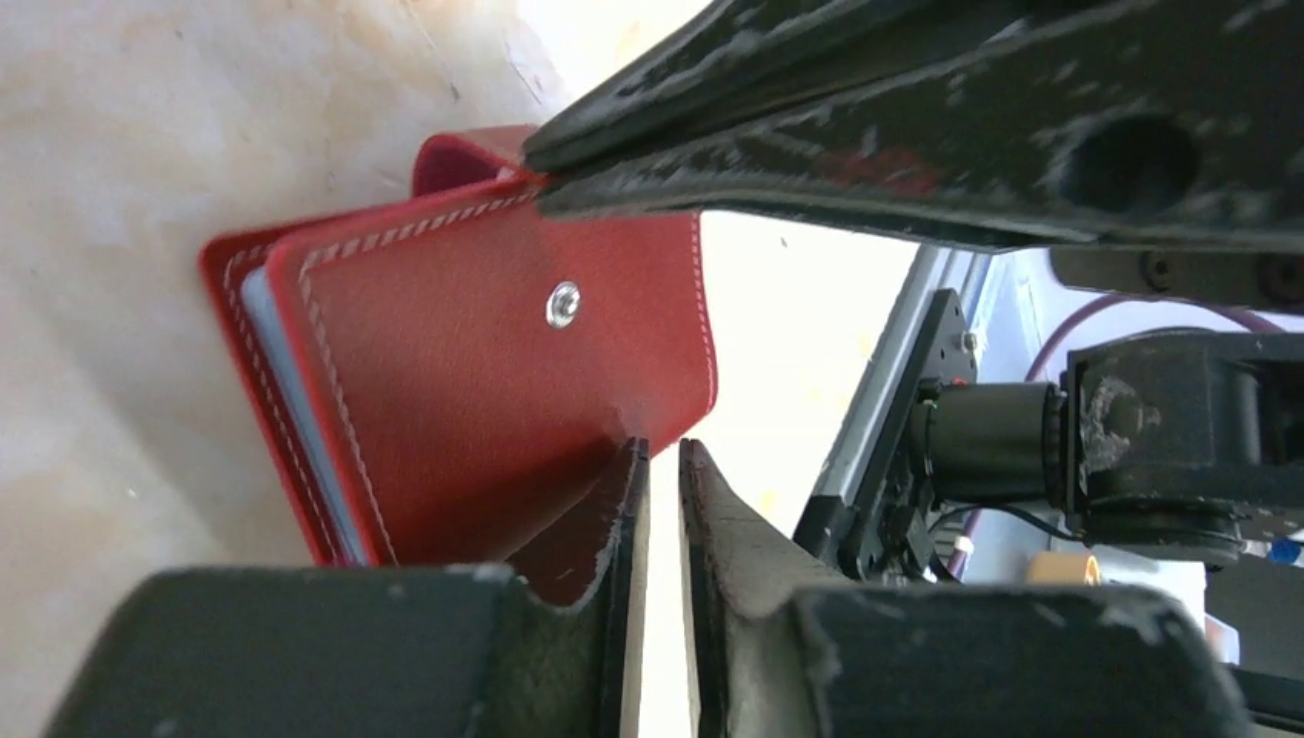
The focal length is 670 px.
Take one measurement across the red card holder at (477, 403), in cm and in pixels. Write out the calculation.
Physical span ~ 9.6 cm
Edge pixels: (264, 436), (698, 250)
Span in the image = sqrt((698 - 264)**2 + (436 - 250)**2) = 472 px
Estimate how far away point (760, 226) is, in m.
0.24
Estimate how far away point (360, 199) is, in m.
0.13
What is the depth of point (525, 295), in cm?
11.8
